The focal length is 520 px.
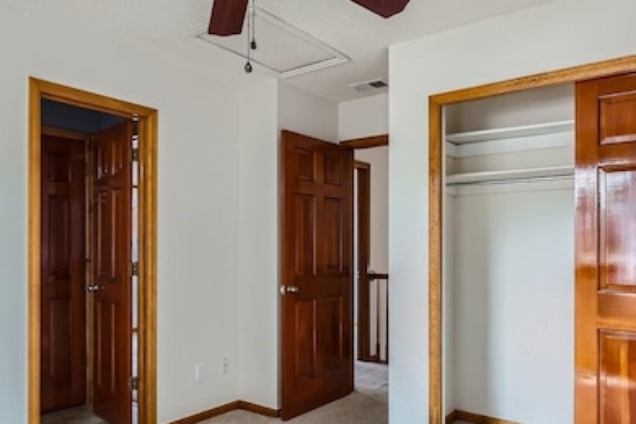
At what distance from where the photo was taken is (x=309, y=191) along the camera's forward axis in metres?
3.90

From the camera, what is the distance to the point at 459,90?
9.39 ft

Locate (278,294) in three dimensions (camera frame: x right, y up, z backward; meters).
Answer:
(-0.28, -0.60, -3.76)

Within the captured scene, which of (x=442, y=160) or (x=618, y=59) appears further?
(x=442, y=160)

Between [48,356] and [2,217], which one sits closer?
[2,217]

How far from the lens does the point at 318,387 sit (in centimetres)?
389

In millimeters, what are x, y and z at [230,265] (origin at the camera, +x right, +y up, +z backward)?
(-644, -405, -3943)

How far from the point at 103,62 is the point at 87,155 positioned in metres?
1.11

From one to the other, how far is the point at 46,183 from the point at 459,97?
3009mm

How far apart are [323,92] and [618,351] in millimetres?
2756

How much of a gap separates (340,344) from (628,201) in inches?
97.1

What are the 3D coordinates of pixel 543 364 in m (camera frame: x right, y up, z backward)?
(1.44, -0.97, -3.18)

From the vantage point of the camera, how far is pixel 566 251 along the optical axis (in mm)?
3124

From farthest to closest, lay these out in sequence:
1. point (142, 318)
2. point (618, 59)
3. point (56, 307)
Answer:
point (56, 307) → point (142, 318) → point (618, 59)

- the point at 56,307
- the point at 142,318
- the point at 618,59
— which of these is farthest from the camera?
the point at 56,307

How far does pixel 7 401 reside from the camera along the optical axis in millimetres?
2665

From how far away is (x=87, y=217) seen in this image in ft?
13.5

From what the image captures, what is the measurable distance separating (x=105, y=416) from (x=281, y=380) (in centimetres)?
126

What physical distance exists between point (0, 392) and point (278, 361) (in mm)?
1683

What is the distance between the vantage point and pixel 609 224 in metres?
2.37

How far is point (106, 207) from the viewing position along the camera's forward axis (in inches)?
146

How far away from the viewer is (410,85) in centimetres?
307

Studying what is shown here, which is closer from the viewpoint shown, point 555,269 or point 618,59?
point 618,59
